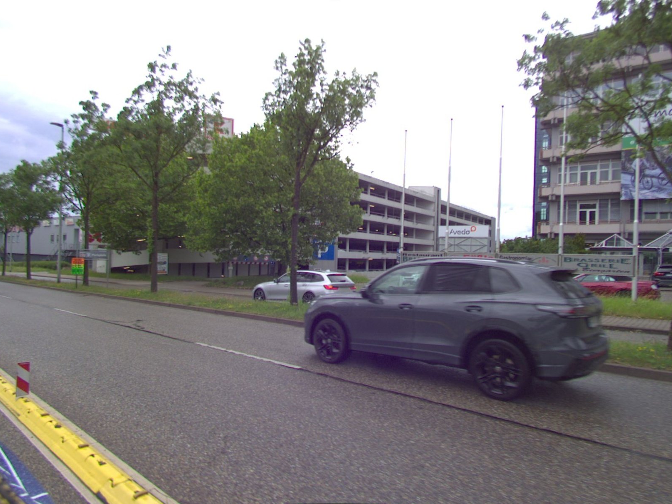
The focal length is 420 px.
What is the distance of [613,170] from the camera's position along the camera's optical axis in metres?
45.5

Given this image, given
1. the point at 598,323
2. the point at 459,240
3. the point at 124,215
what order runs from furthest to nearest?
the point at 459,240
the point at 124,215
the point at 598,323

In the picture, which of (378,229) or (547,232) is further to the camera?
(378,229)

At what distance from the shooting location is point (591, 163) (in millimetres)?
46484

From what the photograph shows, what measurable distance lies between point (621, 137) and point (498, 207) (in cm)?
803

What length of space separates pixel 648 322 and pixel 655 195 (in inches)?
1899

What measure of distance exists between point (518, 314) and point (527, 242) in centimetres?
4317

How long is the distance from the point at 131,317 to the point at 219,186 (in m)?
17.3

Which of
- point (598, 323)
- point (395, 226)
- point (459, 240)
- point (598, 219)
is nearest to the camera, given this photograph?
point (598, 323)

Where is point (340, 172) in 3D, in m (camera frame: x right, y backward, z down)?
(0.34, -29.52, -5.47)

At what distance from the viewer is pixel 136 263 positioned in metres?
45.5

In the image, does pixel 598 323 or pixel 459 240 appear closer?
pixel 598 323

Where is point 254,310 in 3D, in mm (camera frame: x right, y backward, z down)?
(-2506, -12946, 1753)

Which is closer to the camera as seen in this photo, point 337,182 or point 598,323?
point 598,323

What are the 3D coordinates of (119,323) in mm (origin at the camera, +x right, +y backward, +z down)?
(-5709, -11074, 1824)

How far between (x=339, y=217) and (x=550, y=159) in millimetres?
30392

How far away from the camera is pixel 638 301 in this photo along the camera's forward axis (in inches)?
162

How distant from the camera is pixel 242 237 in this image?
3187cm

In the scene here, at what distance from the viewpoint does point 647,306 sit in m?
3.91

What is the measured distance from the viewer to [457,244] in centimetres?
5433

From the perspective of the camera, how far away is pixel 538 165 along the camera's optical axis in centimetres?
4962

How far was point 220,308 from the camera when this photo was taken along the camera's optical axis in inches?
539

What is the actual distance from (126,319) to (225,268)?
39309 mm
